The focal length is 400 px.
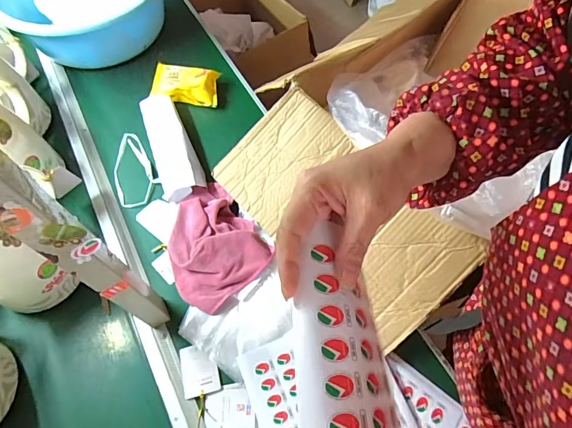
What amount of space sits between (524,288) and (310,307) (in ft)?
0.501

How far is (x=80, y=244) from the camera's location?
0.373 metres

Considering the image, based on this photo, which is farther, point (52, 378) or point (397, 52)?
point (397, 52)

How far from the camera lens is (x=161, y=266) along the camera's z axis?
676mm

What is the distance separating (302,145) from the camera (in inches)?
27.61

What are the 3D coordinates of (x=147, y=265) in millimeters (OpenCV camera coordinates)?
(-239, 89, 688)

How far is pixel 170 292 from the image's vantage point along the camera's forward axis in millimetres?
657

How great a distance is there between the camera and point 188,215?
2.261 ft

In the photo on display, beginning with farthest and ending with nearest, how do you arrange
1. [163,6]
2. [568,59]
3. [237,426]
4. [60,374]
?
[163,6] → [60,374] → [237,426] → [568,59]

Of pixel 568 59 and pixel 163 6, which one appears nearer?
pixel 568 59

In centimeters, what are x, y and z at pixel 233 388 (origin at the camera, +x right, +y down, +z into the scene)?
(-7.6, 25.3, 57.4)

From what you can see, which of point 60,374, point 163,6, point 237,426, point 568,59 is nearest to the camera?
point 568,59

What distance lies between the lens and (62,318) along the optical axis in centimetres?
65.5

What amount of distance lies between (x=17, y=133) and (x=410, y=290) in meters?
0.700

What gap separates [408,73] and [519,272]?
2.834 feet

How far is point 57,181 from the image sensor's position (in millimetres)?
675

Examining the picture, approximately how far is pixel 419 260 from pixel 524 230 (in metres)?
0.310

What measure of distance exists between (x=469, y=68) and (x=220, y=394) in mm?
515

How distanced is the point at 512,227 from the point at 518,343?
3.43 inches

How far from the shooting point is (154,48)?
1024 millimetres

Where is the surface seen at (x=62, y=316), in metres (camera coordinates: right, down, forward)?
(-0.368, 0.170, 0.656)

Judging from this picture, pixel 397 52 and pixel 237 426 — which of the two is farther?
pixel 397 52

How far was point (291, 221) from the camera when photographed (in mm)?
289
